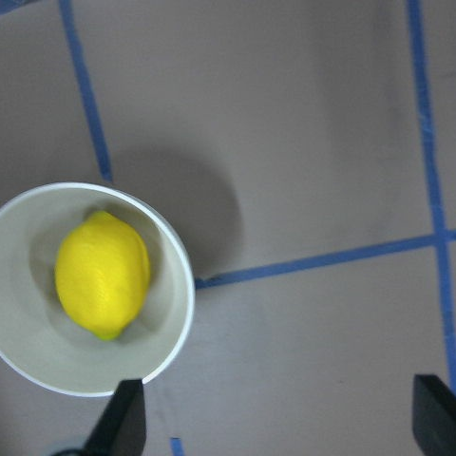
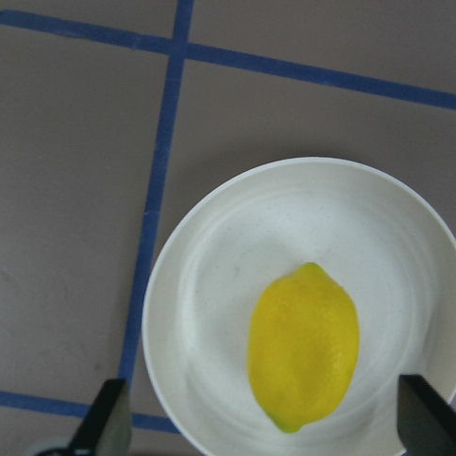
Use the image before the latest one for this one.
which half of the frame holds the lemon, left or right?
left
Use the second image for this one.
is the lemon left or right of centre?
right
